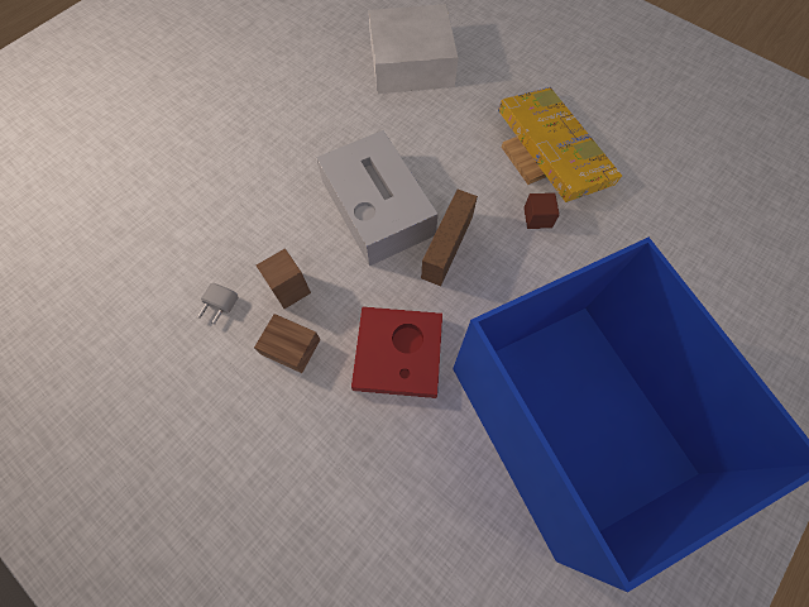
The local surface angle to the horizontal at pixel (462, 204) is 0 deg.
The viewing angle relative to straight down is 23 deg.
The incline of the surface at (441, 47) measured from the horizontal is 0 deg.
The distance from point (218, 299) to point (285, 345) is 10.1 centimetres.
